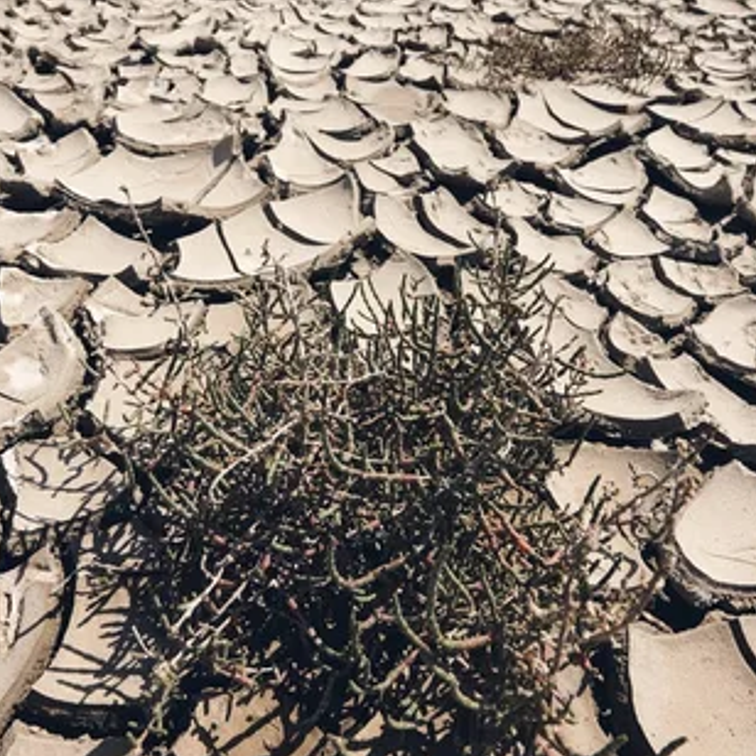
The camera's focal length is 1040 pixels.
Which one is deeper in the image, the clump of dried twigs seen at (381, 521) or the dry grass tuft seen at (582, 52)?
The dry grass tuft.
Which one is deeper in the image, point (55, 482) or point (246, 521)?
Point (55, 482).
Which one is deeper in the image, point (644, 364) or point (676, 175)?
Point (676, 175).
